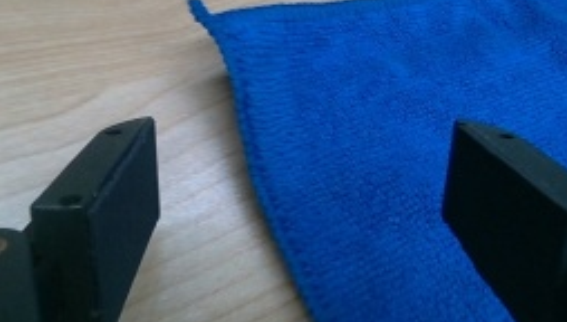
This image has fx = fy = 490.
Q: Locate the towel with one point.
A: [507, 81]
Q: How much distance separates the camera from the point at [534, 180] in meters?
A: 0.078 meters.
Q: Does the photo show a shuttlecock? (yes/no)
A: No.
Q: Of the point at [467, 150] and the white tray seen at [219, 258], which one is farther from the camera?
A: No white tray in view.
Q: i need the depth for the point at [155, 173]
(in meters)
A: 0.096 meters.
